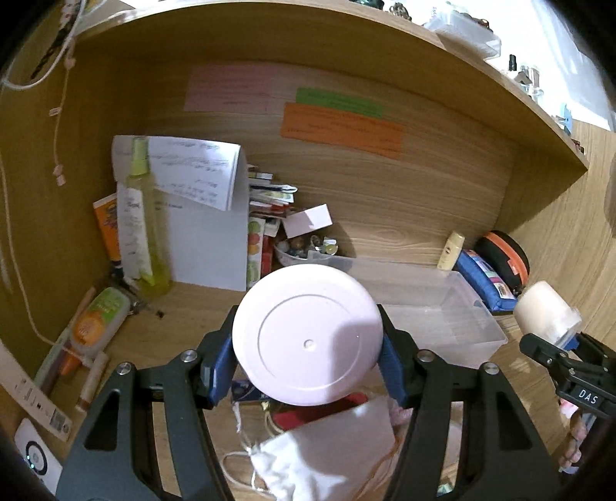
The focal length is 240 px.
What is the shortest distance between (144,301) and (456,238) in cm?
56.6

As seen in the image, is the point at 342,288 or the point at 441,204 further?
the point at 441,204

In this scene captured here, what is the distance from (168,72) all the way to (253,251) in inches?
14.05

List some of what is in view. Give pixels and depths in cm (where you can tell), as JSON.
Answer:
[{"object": "tall green spray bottle", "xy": [144, 223], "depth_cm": 23.9}, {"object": "white cloth bag", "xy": [327, 458]}, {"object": "pale pink round jar", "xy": [308, 333], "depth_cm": 8.8}, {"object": "open clear box", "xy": [431, 304]}]

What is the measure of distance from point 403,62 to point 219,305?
43.0 cm

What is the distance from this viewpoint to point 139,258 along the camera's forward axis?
0.261 meters

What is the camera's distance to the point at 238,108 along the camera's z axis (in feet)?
1.076

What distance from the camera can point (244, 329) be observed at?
0.287 feet

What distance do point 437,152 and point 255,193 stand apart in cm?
34.5

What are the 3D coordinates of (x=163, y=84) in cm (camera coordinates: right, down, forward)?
(-25.4, -28.9, 28.2)

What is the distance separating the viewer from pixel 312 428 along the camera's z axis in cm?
12.3

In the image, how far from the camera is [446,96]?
0.917ft

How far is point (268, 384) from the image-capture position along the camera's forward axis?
0.272 ft

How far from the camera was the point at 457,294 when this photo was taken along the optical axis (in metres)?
0.332

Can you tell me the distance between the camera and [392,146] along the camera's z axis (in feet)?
1.227

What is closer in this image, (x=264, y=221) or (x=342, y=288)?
(x=342, y=288)

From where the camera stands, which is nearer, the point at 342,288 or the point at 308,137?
the point at 342,288

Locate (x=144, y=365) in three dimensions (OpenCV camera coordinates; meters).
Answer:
(-0.183, 0.130, 0.195)
